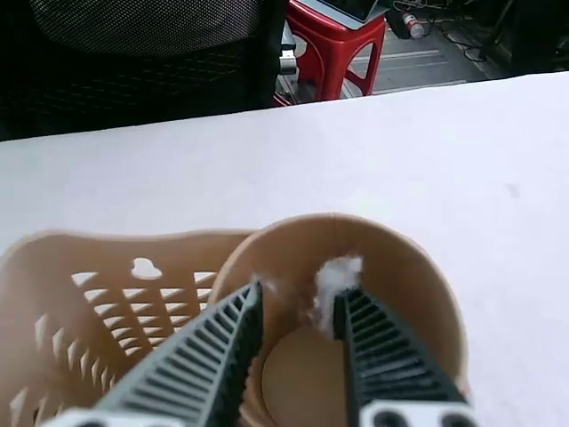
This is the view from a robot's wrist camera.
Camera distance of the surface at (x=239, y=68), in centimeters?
63.9
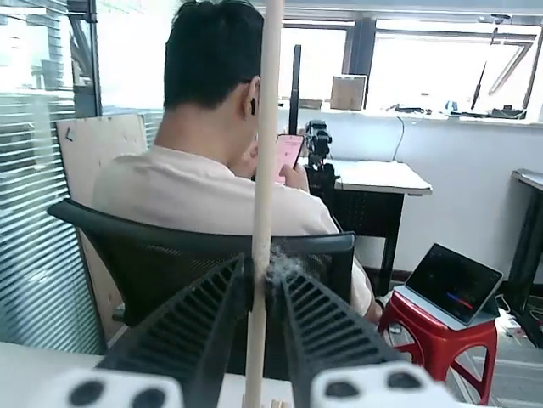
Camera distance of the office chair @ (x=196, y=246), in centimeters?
54.8
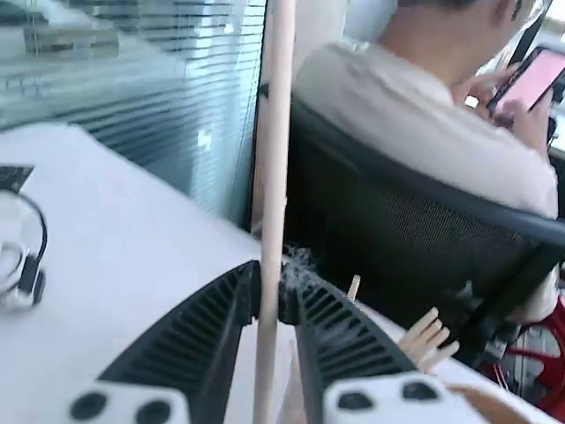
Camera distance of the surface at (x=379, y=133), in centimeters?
54.2
